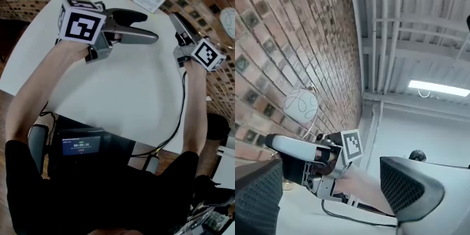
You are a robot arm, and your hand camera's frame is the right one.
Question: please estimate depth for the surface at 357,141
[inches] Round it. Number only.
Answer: 11

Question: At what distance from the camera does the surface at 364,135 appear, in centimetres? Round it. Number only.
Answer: 323

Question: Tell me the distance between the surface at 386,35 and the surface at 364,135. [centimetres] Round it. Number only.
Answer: 242

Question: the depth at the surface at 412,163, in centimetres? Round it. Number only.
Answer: 8

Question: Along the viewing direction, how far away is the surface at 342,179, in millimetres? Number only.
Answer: 253

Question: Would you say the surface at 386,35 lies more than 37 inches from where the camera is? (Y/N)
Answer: Y

